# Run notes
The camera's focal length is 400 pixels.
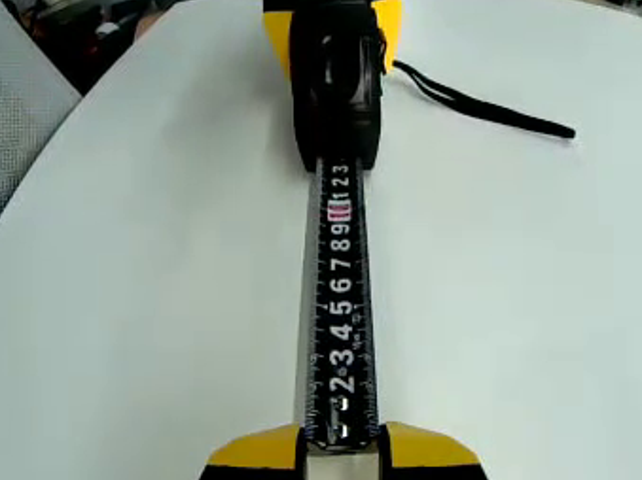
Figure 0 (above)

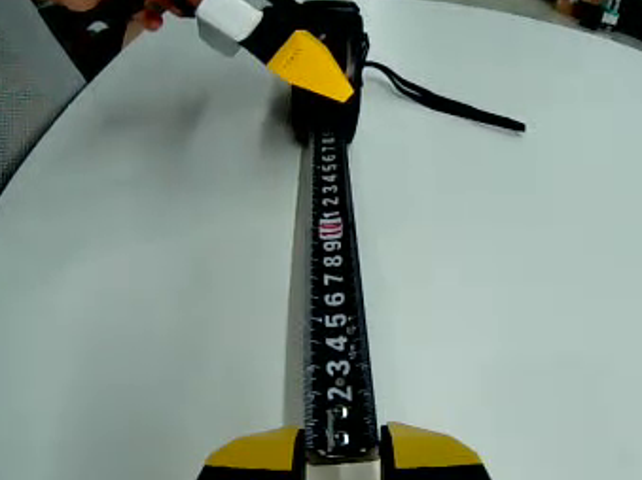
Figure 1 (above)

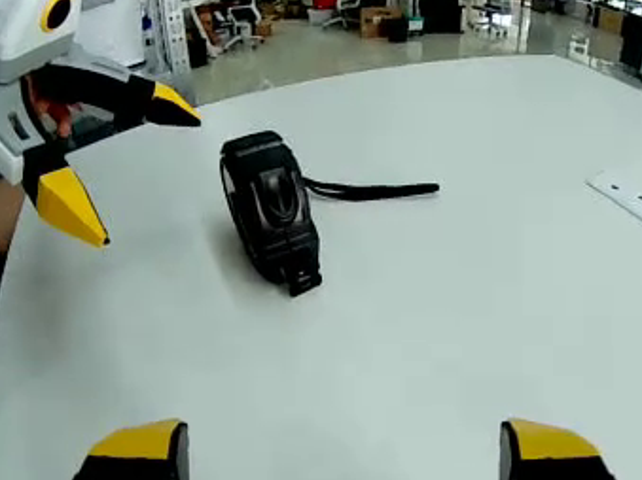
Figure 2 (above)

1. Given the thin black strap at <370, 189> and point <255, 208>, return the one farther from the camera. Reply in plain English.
Checking the thin black strap at <370, 189> against point <255, 208>, the farther from the camera turns out to be the thin black strap at <370, 189>.
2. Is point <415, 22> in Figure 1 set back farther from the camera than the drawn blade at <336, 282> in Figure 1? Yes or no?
yes
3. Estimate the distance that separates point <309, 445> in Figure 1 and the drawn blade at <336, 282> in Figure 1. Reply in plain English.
Straight-line distance, point <309, 445> in Figure 1 to the drawn blade at <336, 282> in Figure 1: 6.4 cm.
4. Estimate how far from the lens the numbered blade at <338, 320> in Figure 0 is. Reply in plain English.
The distance from the camera to the numbered blade at <338, 320> in Figure 0 comes out to 14.6 cm.
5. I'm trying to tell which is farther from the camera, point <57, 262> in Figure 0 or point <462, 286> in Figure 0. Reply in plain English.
Of point <57, 262> in Figure 0 and point <462, 286> in Figure 0, the more distant from the viewpoint is point <57, 262> in Figure 0.
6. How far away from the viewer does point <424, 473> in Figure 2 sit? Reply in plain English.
The camera sees point <424, 473> in Figure 2 at a depth of 16.2 cm.
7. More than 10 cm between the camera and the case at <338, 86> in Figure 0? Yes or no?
yes
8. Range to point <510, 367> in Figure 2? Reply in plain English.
The camera is separated from point <510, 367> in Figure 2 by 20.2 cm.
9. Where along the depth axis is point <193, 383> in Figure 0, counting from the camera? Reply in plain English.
The depth of point <193, 383> in Figure 0 is 14.7 cm.
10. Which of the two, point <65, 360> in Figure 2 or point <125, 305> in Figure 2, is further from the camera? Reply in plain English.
Of point <65, 360> in Figure 2 and point <125, 305> in Figure 2, the more distant from the viewpoint is point <125, 305> in Figure 2.
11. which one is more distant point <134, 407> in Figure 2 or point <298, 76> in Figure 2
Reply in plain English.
Of the two, point <134, 407> in Figure 2 and point <298, 76> in Figure 2, the farther is point <298, 76> in Figure 2.
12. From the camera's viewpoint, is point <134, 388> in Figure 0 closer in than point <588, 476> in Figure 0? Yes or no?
no
